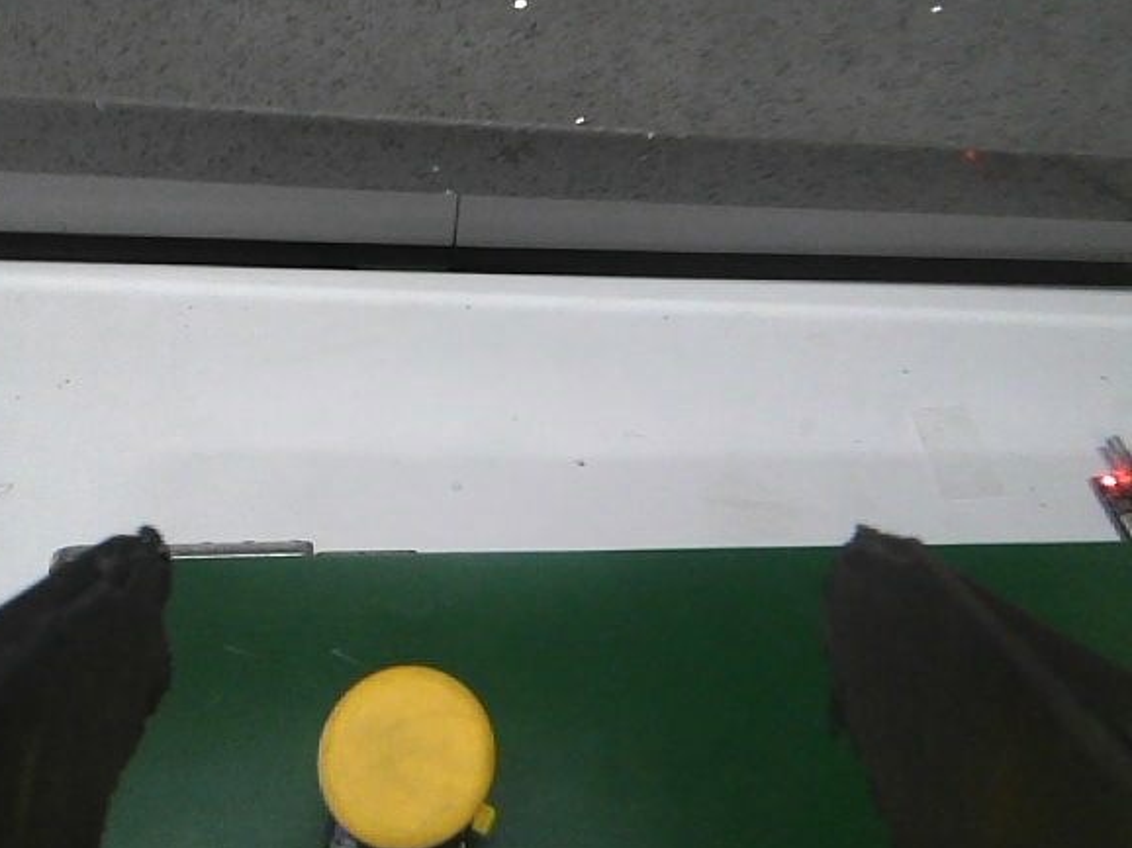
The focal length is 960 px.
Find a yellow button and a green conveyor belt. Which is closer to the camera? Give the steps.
Yellow button: at (408, 749), depth ≈ 21.9 cm
Green conveyor belt: at (651, 684), depth ≈ 29.3 cm
Comparison: 21.9 < 29.3
Closer: yellow button
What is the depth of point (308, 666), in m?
0.286
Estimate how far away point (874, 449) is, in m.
0.430
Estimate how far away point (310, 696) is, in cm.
28.1
